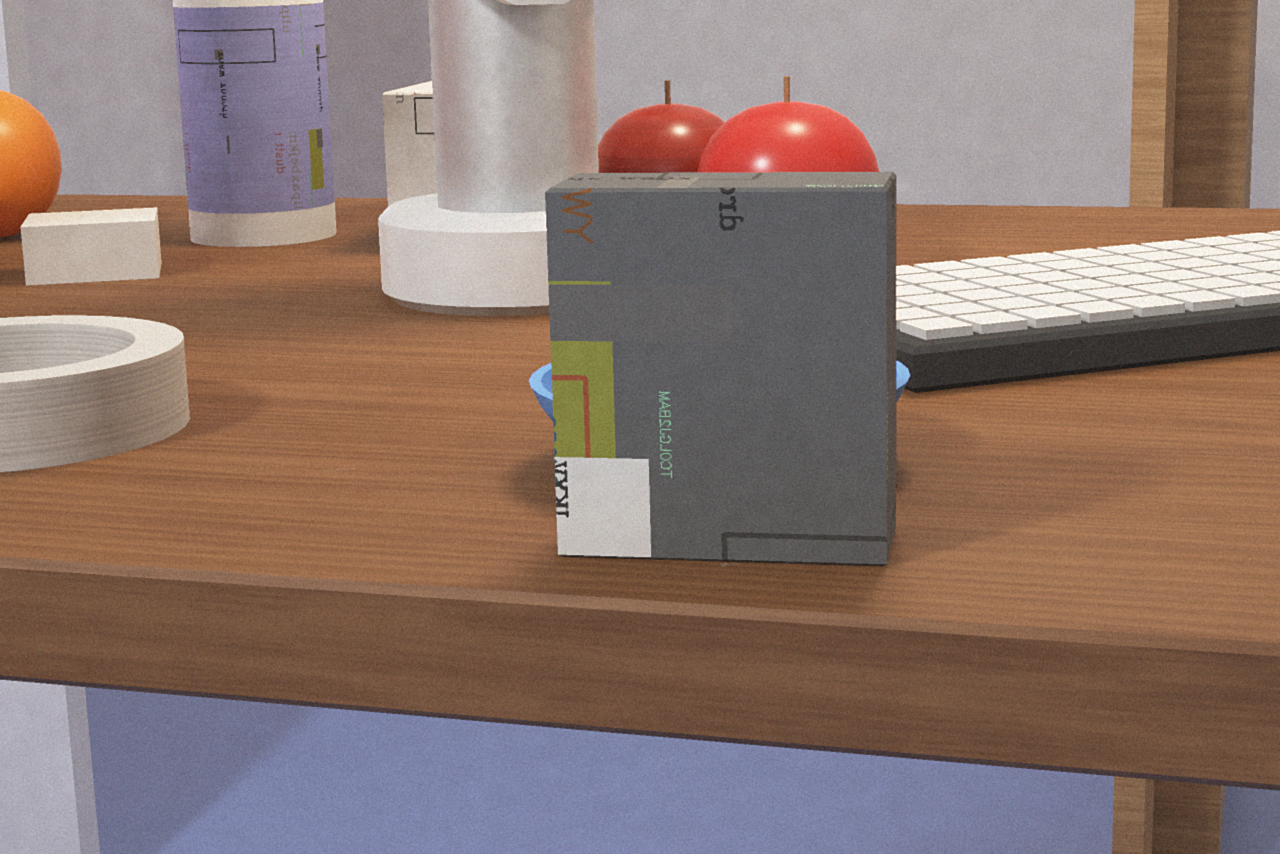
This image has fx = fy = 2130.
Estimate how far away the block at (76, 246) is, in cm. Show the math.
True size ≈ 5.4 cm
Edges: (23, 249), (159, 242)
Apparent size = sqrt((159 - 23)^2 + (249 - 242)^2) = 136 px
Depth = focal length * true size / apparent size = 2130 * 5.4 / 136 = 84.6 cm
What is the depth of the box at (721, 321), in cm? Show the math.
True size ≈ 8.5 cm
Edges: (721, 172), (721, 561)
Apparent size = 561 - 172 = 389 px
Depth = focal length * true size / apparent size = 2130 * 8.5 / 389 = 46.5 cm
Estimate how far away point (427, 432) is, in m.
0.596
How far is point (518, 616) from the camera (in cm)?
45.0
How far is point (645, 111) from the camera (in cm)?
89.6
